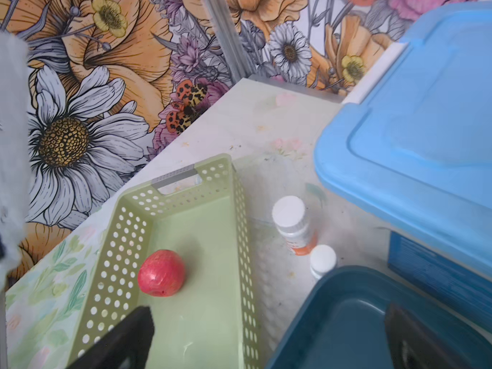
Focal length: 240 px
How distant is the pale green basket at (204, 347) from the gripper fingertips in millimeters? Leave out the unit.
270
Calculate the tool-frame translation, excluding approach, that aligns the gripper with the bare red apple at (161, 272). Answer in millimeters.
left 150, then down 169
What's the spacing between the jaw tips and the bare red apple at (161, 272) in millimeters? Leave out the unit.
290
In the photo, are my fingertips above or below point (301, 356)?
above
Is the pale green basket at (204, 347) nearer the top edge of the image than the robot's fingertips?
no
